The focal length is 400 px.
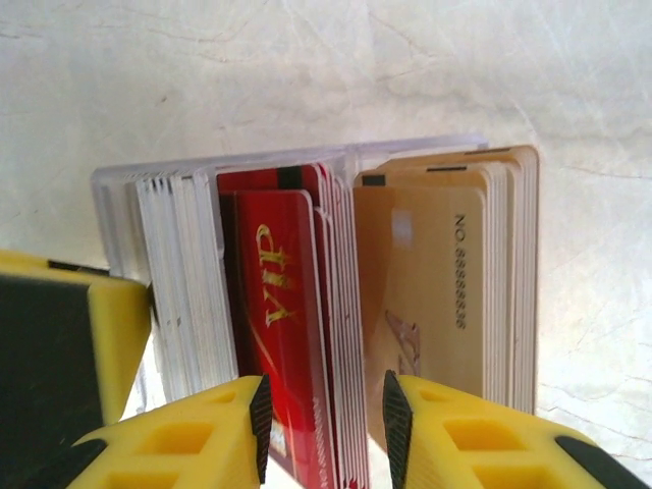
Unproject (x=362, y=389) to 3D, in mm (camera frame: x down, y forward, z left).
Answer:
(37, 102, -11)

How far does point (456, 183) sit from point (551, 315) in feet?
0.393

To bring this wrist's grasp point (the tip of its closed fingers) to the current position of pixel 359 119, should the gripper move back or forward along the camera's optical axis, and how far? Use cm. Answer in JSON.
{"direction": "forward", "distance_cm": 5.7}

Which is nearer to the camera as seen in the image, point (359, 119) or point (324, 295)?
point (324, 295)

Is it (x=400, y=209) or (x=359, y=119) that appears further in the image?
(x=359, y=119)

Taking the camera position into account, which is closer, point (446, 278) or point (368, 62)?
point (446, 278)

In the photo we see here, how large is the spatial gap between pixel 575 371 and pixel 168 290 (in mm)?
172

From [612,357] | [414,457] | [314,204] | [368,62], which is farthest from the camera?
[612,357]

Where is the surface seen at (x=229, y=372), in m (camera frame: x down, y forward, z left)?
(0.034, 0.107, 0.025)

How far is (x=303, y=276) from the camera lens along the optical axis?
93 millimetres

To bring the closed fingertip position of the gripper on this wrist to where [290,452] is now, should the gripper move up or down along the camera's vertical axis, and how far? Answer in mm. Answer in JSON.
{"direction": "down", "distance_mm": 24}

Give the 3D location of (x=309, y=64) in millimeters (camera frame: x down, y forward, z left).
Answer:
(-66, 146, 4)

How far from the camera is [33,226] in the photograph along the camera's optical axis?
15.2cm

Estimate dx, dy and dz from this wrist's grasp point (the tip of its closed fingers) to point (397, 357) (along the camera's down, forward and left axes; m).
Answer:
(-0.005, 0.015, -0.019)

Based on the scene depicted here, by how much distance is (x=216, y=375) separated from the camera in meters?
0.106

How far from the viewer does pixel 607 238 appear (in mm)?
163

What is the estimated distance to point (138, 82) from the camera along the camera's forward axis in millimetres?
145

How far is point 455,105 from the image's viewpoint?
0.151 metres

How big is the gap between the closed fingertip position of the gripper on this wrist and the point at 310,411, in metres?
0.011

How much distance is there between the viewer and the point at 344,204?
89 millimetres

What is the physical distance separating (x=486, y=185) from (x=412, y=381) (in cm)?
4.2

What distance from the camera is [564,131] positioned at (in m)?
0.154

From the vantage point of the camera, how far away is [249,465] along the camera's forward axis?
2.86 inches

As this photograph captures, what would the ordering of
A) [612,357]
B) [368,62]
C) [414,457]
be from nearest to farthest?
[414,457], [368,62], [612,357]

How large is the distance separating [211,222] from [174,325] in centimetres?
2.8

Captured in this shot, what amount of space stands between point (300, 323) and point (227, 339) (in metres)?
0.022

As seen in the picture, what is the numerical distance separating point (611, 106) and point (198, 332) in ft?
0.560
